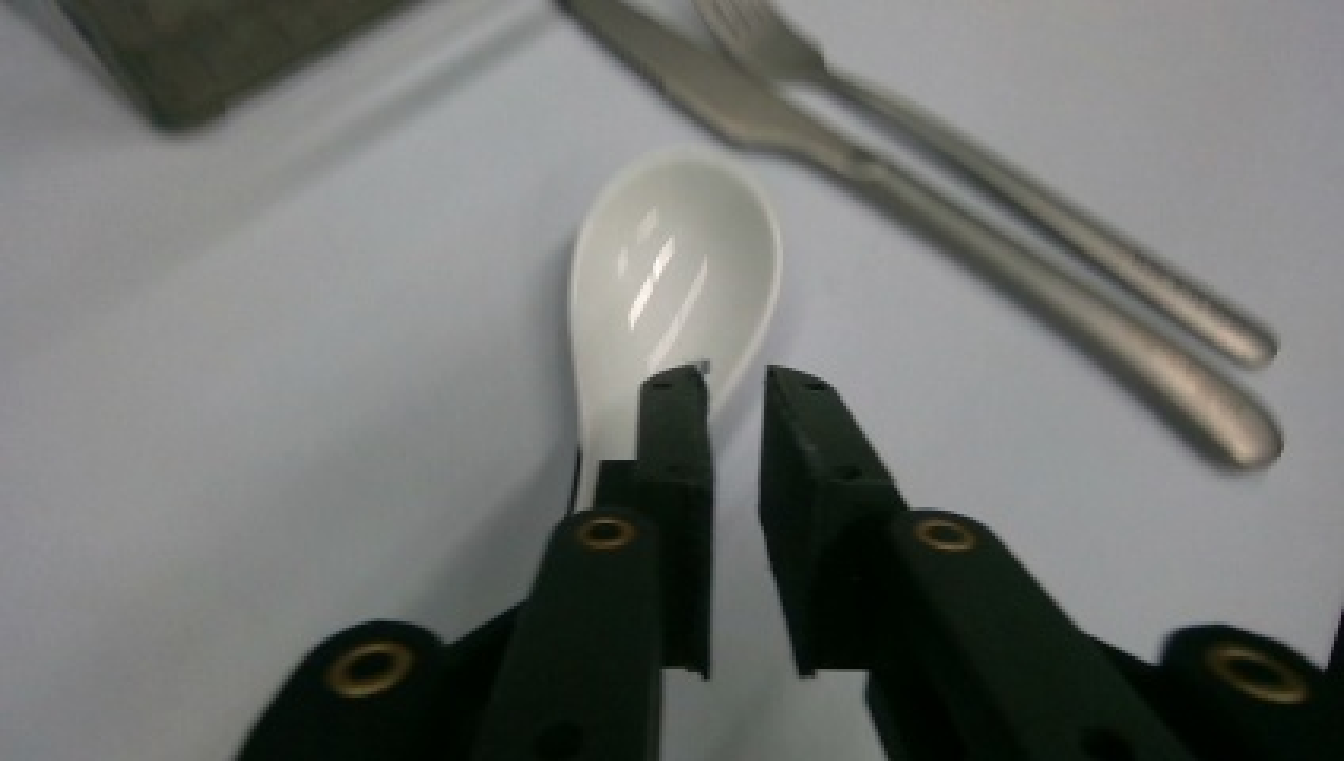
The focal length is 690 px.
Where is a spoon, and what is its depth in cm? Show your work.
Position in the image: (673, 264)
Endpoints: (572, 329), (765, 329)
Span in pixels = 765 − 572 = 193 px
Physical span ≈ 3.9 cm
Depth = focal length × physical span / span in pixels = 690 × 3.9 / 193 = 13.9 cm
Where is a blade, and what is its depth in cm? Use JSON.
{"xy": [692, 74], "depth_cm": 18.6}
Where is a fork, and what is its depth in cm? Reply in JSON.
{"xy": [759, 39], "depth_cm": 19.7}
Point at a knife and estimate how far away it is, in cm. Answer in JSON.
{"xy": [1212, 410], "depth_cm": 15.3}
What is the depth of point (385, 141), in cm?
17.0
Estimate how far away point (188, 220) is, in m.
0.15
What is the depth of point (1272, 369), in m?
0.16
